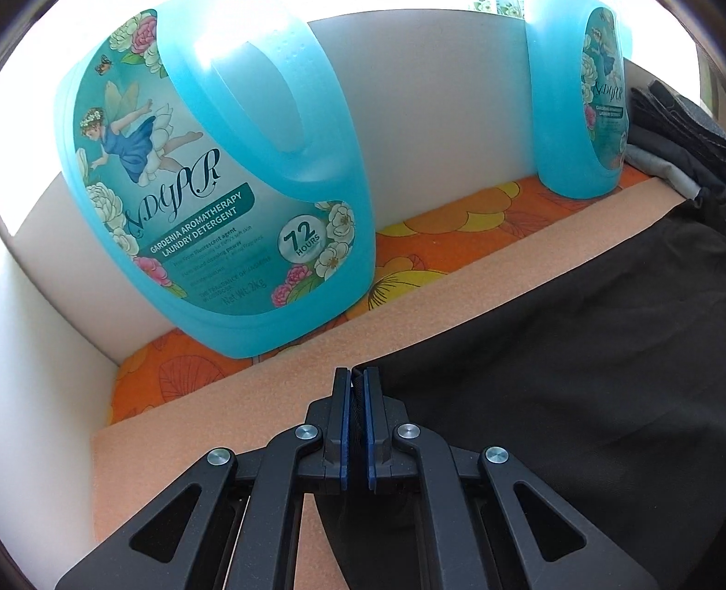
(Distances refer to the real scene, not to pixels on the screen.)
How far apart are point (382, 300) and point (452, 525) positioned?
6.01 inches

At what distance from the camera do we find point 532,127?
0.688 ft

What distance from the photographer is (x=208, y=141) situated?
0.313 ft

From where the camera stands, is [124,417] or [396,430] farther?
[124,417]

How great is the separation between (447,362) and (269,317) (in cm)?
10.3

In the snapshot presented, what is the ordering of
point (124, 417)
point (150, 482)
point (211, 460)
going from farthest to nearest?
point (124, 417)
point (150, 482)
point (211, 460)

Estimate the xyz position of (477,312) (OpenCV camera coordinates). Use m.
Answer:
(0.067, 0.010, 0.156)

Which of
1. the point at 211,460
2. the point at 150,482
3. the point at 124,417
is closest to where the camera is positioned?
the point at 211,460

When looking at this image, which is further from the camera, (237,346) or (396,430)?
(237,346)

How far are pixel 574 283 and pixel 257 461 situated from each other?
0.18 meters

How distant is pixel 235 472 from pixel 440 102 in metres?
0.25

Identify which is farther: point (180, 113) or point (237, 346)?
point (237, 346)

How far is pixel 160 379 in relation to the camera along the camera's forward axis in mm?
191

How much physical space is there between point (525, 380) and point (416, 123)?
193 millimetres

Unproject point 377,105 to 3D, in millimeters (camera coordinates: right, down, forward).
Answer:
(11, -137, 173)

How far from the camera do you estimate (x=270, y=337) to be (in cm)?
17.1

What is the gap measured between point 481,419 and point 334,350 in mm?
92

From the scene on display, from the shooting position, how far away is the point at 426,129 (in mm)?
196

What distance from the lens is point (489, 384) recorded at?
12.2 centimetres

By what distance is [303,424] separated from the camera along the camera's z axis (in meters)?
0.08

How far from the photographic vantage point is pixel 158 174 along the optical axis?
91mm

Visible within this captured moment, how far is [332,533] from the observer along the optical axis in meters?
0.09

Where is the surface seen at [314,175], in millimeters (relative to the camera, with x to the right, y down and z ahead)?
(-25, -61, 134)
